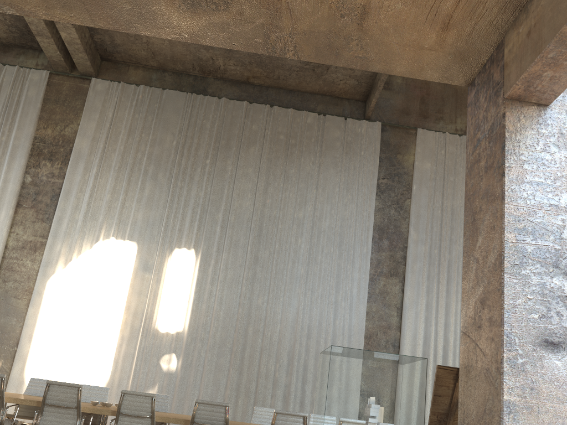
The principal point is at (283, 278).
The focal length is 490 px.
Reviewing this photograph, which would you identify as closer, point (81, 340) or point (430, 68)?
point (430, 68)

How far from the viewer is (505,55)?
3476 millimetres

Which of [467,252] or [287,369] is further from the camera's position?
[287,369]

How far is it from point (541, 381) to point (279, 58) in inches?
437

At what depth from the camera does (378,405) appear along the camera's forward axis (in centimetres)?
3059

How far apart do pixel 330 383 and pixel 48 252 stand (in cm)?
5210

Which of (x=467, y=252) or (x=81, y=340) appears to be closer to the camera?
(x=467, y=252)

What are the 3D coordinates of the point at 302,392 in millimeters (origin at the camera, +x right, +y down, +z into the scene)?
(435, 2592, 11075)

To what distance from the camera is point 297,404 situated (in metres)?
11.0

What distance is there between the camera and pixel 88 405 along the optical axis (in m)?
6.54

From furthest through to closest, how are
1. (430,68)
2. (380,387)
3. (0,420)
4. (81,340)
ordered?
(380,387) → (81,340) → (0,420) → (430,68)

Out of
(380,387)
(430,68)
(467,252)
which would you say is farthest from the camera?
(380,387)

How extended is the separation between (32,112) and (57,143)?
3.26 ft

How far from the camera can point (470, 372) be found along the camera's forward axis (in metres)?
3.34

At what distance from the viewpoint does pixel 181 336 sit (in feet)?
36.9

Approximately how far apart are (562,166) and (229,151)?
1000 centimetres

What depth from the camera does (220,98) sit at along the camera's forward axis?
42.2 ft

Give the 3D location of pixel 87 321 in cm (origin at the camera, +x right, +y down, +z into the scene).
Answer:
(-447, 98, 1110)

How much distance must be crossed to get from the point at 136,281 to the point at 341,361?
168 ft

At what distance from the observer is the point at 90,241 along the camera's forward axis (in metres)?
11.6

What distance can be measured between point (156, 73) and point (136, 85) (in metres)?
0.66

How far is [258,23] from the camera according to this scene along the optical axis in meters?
3.73

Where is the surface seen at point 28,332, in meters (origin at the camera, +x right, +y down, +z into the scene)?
(-5.73, 1.22, 10.94)
